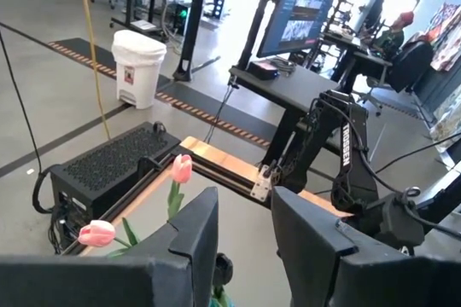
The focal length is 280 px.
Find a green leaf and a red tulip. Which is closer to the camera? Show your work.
Green leaf: pixel (131, 237), depth ≈ 41.4 cm
Red tulip: pixel (97, 233), depth ≈ 33.6 cm
Compare the depths: 33.6 < 41.4
Closer to the camera: red tulip
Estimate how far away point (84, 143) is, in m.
2.104
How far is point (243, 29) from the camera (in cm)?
532.7
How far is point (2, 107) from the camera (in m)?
2.177
